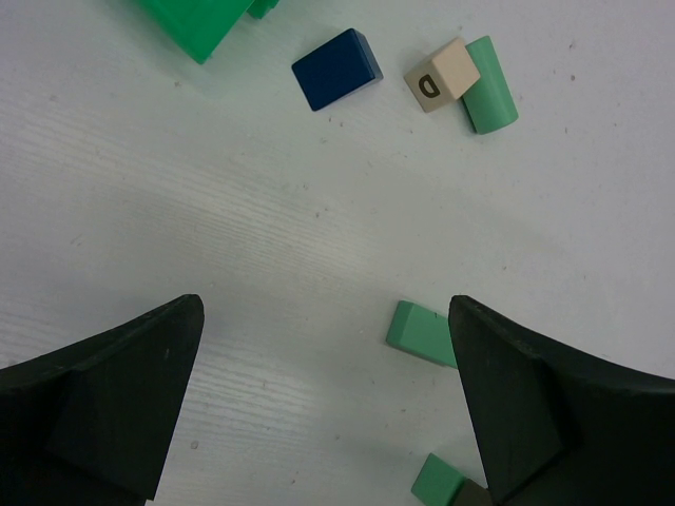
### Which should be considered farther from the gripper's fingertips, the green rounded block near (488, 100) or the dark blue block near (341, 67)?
the green rounded block

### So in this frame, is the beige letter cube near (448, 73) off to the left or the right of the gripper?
right

